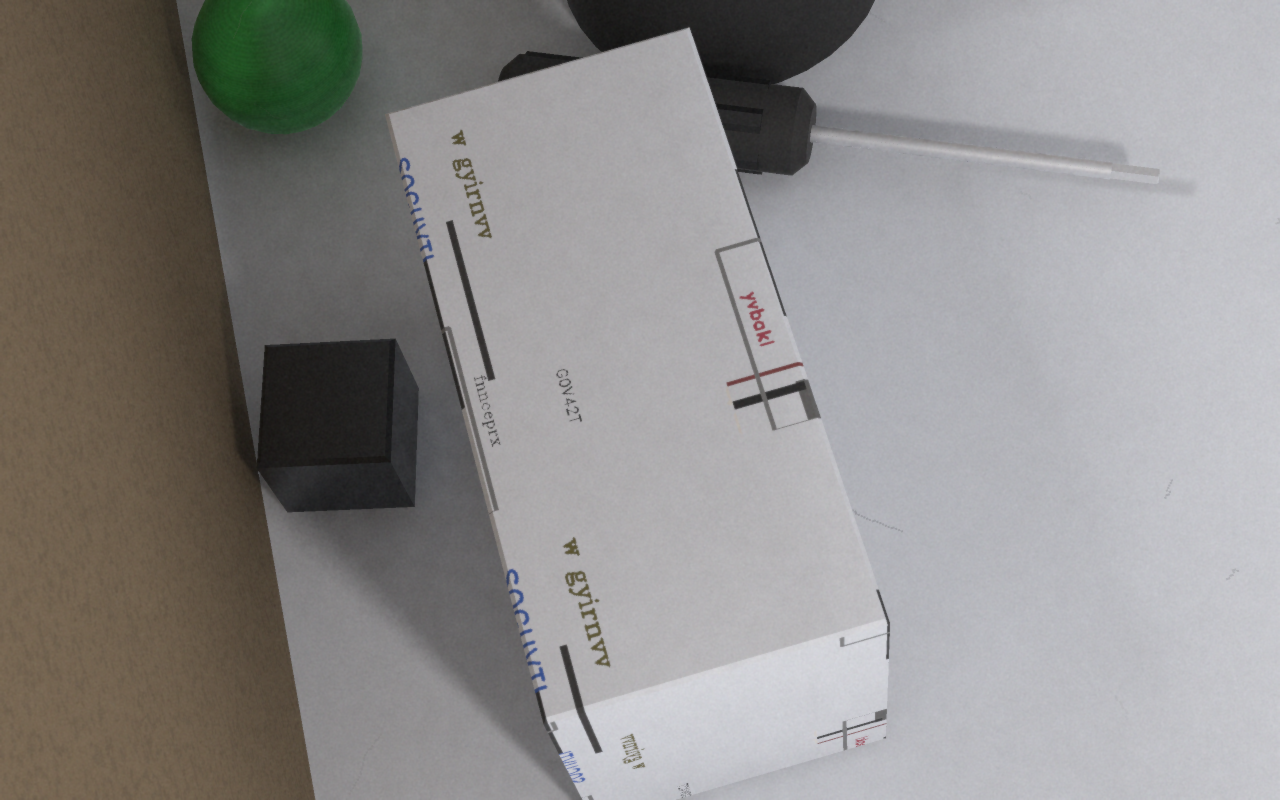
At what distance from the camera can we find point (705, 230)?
0.387 m

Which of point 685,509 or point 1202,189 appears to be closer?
point 685,509

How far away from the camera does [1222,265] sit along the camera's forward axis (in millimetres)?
458

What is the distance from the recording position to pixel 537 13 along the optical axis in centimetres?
49.9

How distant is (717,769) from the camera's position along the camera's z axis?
0.410 m

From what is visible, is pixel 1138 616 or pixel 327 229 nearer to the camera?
pixel 1138 616

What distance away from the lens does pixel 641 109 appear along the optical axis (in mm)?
398

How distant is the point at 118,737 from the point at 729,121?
0.703ft

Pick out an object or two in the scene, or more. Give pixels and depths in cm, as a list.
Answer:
- cube (338, 425): 43.2 cm

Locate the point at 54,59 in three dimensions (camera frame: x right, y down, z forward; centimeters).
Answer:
(-9.9, -5.8, 36.6)

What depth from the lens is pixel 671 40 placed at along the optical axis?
40.3 cm

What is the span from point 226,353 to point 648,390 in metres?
0.122

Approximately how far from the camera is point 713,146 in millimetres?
393

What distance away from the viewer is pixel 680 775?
0.407 metres

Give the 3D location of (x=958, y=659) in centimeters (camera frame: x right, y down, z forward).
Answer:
(6.3, 5.2, 42.9)

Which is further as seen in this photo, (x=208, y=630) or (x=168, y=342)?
(x=168, y=342)

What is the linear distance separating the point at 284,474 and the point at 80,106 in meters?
0.092

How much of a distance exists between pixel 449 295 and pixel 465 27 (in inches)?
5.21
